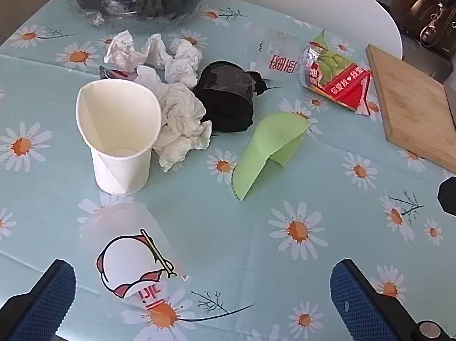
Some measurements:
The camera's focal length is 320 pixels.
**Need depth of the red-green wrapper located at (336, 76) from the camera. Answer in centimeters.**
40.8 cm.

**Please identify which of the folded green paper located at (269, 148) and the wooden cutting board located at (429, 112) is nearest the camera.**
The folded green paper.

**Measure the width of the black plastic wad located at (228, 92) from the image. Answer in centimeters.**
6.6 cm.

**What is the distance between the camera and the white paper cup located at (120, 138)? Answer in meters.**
0.274 m.

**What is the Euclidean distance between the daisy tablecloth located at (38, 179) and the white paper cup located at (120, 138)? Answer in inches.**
3.9 in.

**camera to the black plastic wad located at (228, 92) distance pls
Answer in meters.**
0.318 m.

